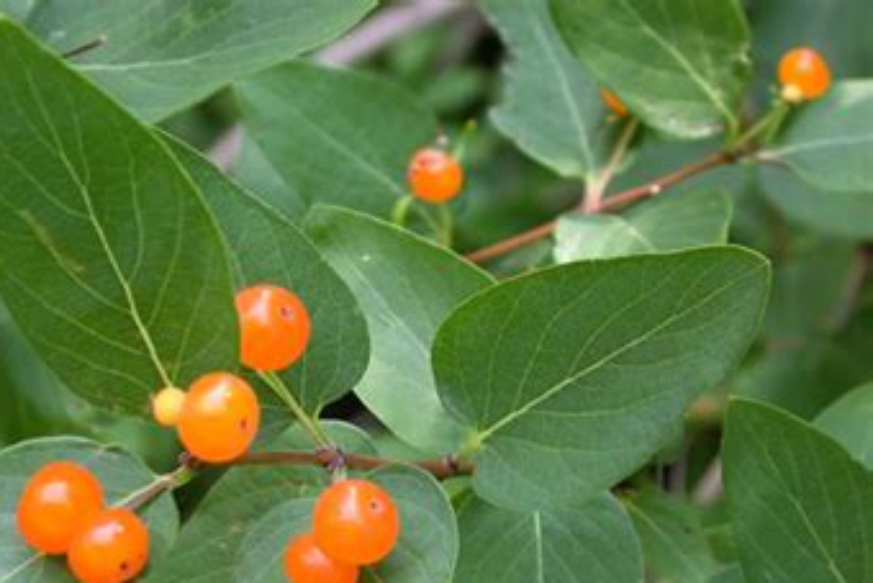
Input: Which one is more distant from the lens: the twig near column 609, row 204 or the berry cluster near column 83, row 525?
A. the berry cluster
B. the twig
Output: B. the twig
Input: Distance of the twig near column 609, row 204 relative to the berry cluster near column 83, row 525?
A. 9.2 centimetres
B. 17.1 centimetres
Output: A. 9.2 centimetres
